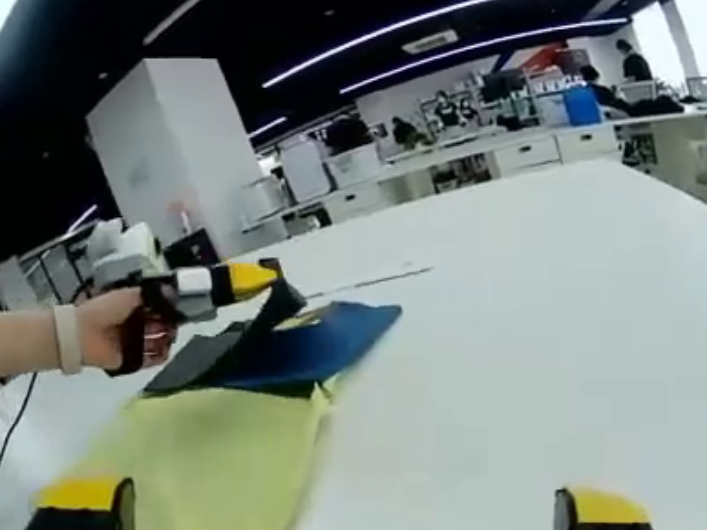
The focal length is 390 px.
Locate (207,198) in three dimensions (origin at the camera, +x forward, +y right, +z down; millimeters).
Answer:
(2843, -1130, -541)

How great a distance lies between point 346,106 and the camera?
637.8 cm

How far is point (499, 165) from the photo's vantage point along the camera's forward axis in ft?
7.050

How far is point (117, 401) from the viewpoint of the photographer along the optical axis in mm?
476

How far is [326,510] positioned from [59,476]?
36.8cm

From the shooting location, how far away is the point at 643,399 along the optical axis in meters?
0.178

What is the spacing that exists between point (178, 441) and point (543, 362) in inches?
12.97

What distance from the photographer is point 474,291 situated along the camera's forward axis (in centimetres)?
41.5

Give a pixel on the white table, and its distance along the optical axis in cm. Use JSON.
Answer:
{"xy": [611, 315], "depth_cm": 27.1}

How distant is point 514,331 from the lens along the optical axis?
31.0 centimetres

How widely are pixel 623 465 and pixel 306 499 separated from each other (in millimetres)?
190

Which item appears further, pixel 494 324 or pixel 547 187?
pixel 547 187

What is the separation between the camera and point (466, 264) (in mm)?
498

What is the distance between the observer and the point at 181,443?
0.309 m

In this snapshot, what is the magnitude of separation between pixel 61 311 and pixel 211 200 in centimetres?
279.0

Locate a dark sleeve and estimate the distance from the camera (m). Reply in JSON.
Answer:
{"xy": [212, 355], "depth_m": 0.489}

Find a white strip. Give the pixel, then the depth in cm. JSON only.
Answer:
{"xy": [364, 278], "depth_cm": 59.3}

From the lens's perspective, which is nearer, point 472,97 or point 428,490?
point 428,490

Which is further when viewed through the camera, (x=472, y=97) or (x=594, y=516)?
(x=472, y=97)

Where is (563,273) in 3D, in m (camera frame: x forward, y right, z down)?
(0.372, 0.225, 0.004)
